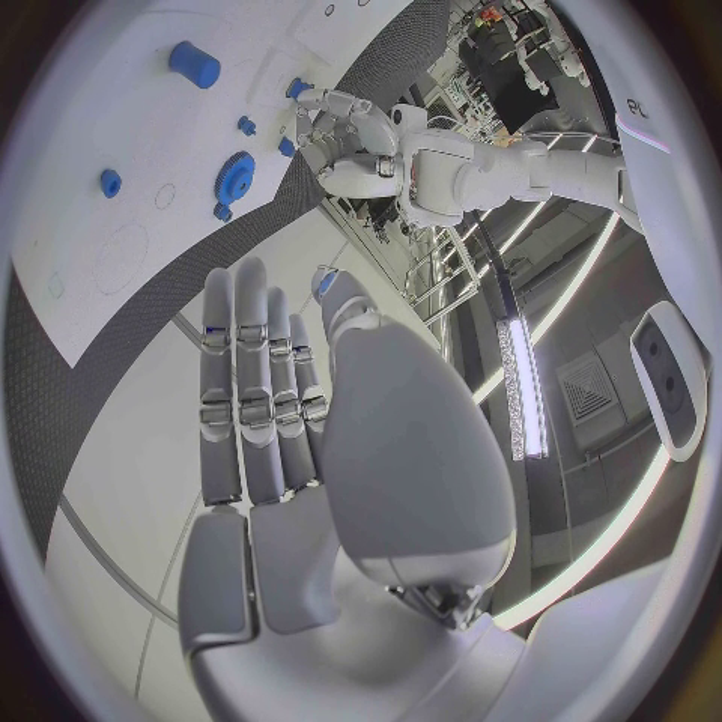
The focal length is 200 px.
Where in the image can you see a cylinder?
[193, 63]

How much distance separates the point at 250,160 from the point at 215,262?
0.646ft

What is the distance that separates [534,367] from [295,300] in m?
1.169

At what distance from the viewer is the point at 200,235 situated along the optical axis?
0.717 feet

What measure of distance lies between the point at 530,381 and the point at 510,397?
0.076m

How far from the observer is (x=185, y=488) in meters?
0.810

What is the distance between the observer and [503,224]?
272.6 cm

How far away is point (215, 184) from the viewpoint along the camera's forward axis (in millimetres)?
176

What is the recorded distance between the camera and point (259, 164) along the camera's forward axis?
22.7 cm

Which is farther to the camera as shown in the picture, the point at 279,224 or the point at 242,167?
the point at 279,224

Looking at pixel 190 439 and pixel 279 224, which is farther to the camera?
pixel 190 439

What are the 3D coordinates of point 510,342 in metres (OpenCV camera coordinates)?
(0.513, -0.050, 0.554)

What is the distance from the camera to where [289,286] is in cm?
113.3

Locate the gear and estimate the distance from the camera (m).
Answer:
(233, 176), 0.183 m

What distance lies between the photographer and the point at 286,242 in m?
1.141

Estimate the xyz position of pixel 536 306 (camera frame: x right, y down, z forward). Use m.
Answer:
(2.780, -0.677, 2.341)

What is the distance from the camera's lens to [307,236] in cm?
120.7

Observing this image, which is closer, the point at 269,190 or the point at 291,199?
the point at 269,190

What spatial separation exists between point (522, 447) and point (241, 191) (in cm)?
78.5
